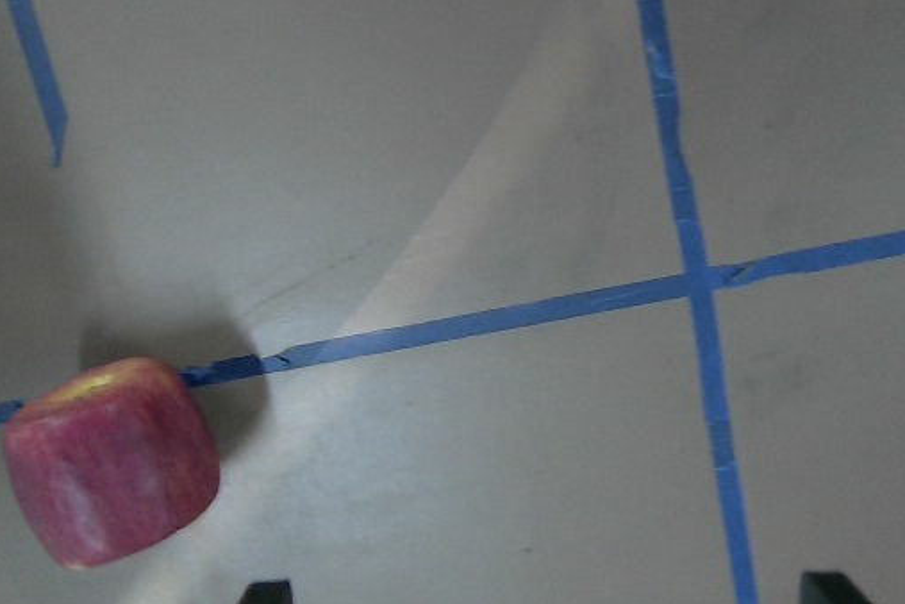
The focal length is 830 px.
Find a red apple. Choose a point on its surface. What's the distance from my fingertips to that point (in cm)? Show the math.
Where the fingertips would meet: pixel (541, 595), depth ≈ 16.0 cm
Red apple: pixel (113, 458), depth ≈ 30.8 cm
Ahead = object depth - fingertip depth = 30.8 - 16.0 = 14.8 cm
Right of the fingertips ≈ -14.8 cm
Down from the fingertips ≈ 0.2 cm
Straight-line distance = √(ahead² + right² + down²) = √(14.8² + (-14.8)² + 0.2²) = 20.9 cm
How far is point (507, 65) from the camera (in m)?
0.324
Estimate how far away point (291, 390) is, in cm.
36.3
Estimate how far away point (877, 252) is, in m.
0.335
